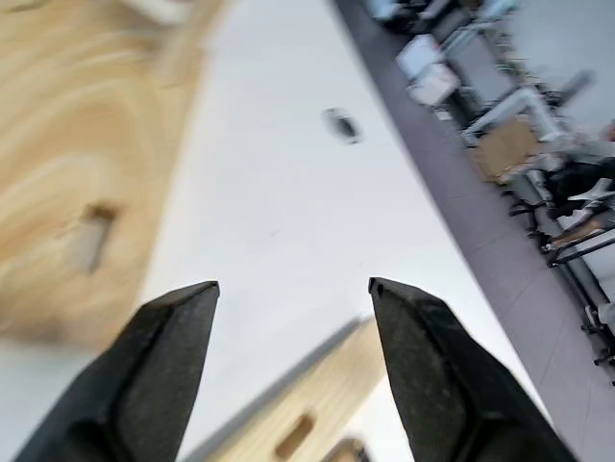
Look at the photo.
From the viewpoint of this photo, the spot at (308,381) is 16.6 centimetres away.
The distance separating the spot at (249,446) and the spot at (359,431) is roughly 8.4 centimetres.
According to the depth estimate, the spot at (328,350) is 20.3 centimetres from the camera.
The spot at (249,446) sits 13.9 centimetres from the camera.
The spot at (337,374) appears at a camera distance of 17.6 centimetres.
